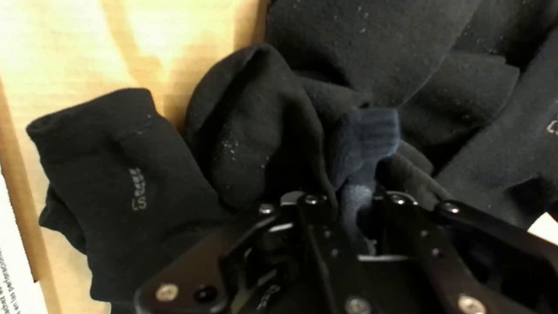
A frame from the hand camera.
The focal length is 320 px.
Q: distance from the dark blue sock seen at (366, 131) to point (30, 37)?
A: Approx. 186 mm.
Q: Where along the depth axis is point (75, 205), counting from the camera?
A: Approx. 176 mm.
Q: What's the spatial distance between point (35, 106) and point (254, 134)?
A: Approx. 137 mm.
